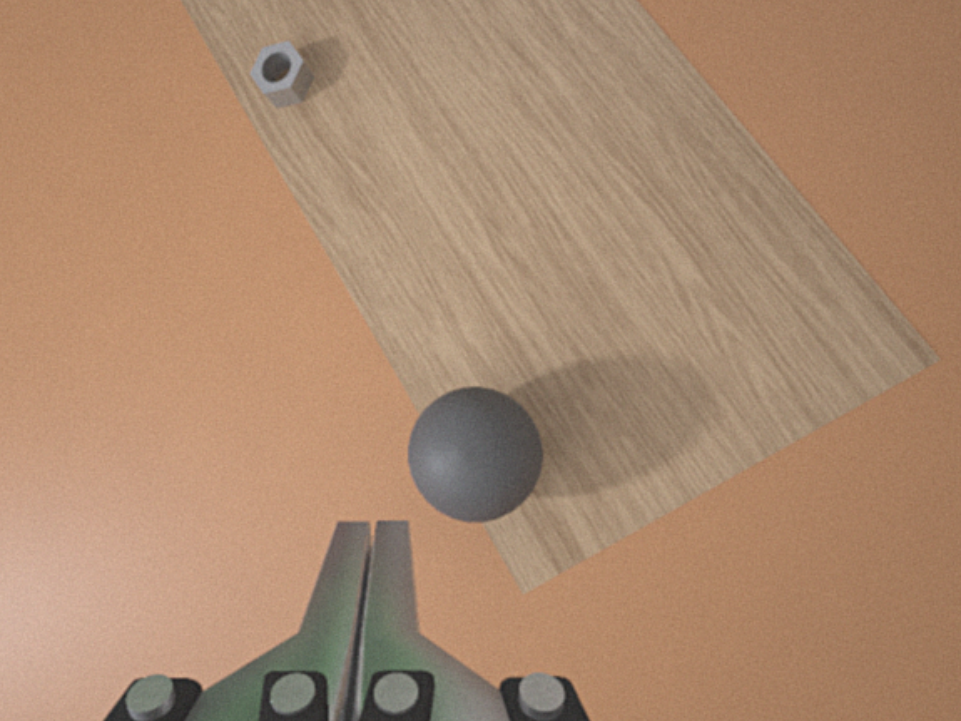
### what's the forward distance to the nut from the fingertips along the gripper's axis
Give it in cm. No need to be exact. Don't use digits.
thirty-seven centimetres

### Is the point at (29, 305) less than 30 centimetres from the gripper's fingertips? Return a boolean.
false

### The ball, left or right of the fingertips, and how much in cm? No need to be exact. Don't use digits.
right: three centimetres

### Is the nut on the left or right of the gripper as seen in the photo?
left

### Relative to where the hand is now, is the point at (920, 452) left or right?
right

